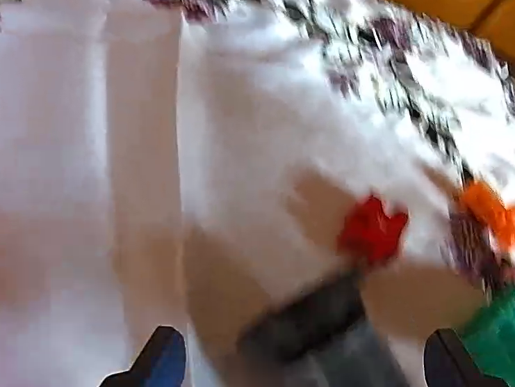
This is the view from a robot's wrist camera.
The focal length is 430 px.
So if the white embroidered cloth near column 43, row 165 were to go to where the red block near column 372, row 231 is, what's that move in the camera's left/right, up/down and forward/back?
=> Right by 157 mm / down by 31 mm / forward by 55 mm
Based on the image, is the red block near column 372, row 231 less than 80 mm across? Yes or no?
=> Yes
